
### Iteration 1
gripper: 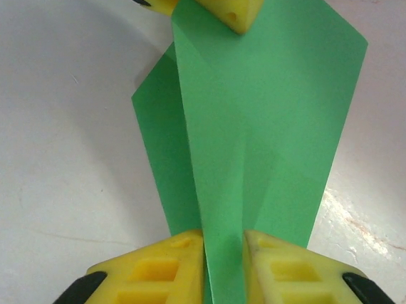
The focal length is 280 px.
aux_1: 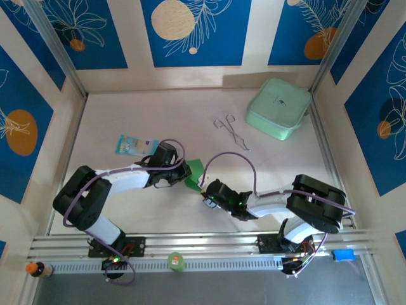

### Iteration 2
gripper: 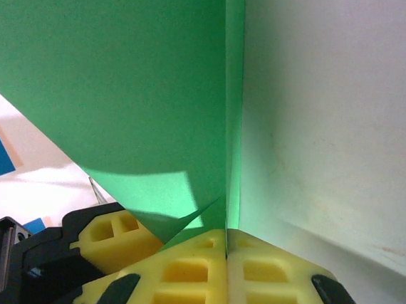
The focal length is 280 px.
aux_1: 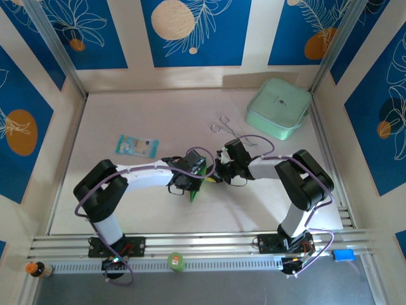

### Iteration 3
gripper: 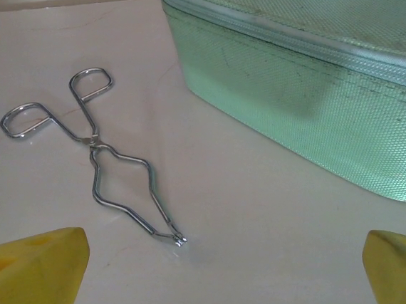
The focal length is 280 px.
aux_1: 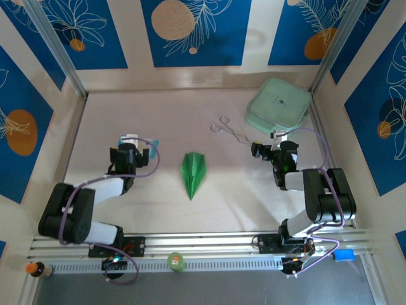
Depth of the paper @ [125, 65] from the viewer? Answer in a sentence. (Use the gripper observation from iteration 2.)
Seen from the camera, the paper @ [125, 65] lies at a depth of 8.4 cm.
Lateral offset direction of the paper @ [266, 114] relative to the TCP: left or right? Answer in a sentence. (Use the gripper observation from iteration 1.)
To grasp the paper @ [266, 114], the jaws have to slide right.
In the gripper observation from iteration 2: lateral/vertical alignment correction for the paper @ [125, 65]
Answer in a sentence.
Along its own axes, the gripper should go toward the paper @ [125, 65] by 3.1 cm left and 5.5 cm up.
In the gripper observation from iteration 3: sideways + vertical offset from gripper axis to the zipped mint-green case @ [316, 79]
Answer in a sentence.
To center the zipped mint-green case @ [316, 79] on the tool axis, the gripper moves 4.6 cm right and 3.7 cm up.
